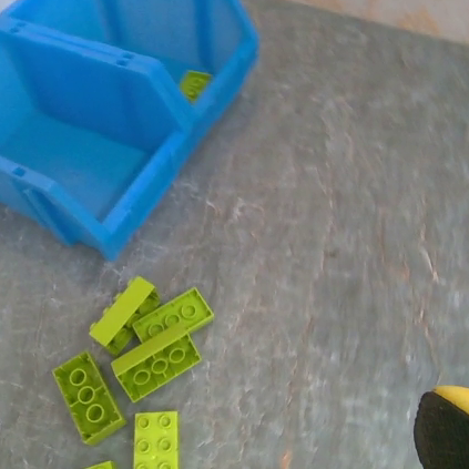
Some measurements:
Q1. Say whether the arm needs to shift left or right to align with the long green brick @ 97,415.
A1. Left

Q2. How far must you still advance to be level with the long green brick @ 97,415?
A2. ~17.4 cm

